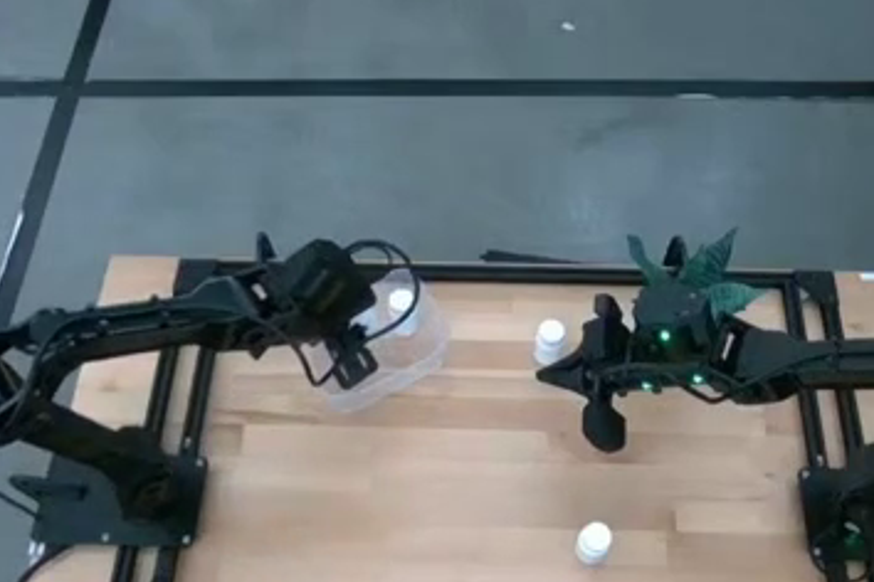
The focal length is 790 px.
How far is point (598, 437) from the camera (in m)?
0.874
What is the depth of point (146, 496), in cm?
93.7
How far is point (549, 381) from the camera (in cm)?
95.0
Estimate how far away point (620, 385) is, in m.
0.899
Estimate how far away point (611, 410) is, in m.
0.879
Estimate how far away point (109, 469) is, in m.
0.886
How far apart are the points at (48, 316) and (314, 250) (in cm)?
26.7
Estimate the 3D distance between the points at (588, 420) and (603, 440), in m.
0.030
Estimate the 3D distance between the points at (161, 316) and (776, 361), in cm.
61.2
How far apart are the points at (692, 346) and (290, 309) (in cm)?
43.0
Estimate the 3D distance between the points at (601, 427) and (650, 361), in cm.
9.3
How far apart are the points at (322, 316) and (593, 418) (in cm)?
34.0
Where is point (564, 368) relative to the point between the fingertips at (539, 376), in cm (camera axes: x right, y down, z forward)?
2.8, -0.8, -1.9
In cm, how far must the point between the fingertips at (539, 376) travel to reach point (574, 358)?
5.2
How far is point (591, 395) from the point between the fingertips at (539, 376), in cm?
8.0
